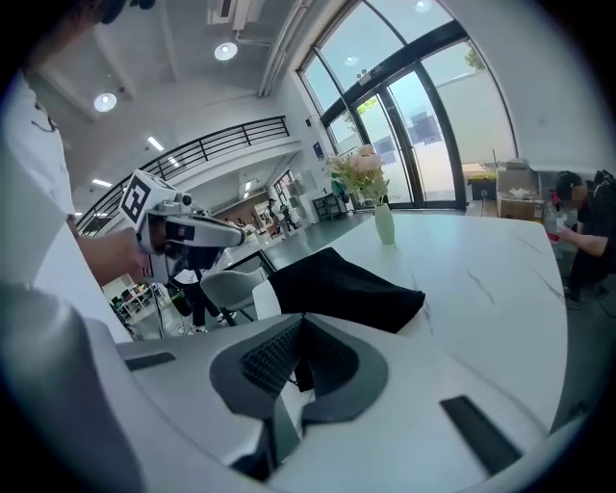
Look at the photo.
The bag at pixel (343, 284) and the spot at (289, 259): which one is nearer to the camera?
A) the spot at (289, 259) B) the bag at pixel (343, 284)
B
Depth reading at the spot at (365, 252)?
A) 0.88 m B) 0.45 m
B
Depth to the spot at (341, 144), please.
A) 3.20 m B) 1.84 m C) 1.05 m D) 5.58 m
A
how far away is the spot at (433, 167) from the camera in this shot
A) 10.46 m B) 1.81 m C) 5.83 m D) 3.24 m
B
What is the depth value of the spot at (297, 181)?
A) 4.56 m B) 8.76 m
A
